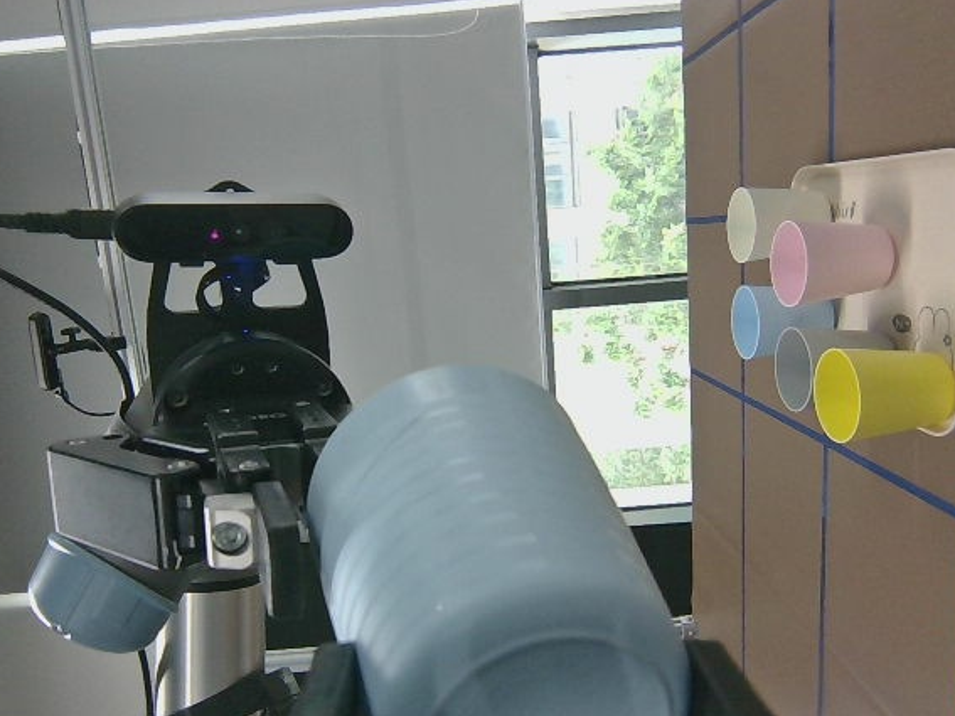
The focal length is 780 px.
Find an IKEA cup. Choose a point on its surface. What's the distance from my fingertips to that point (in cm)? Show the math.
Where the fingertips would meet: pixel (520, 685), depth ≈ 16.0 cm
IKEA cup: pixel (822, 261), depth ≈ 65.4 cm
Ahead = object depth - fingertip depth = 65.4 - 16.0 = 49.4 cm
Right of the fingertips ≈ 28.8 cm
Down from the fingertips ≈ -17.0 cm
Total distance = √(ahead² + right² + down²) = √(49.4² + 28.8² + (-17.0)²) = 59.7 cm
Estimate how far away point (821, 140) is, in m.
0.782
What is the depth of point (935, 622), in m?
0.657
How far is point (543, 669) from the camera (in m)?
0.120
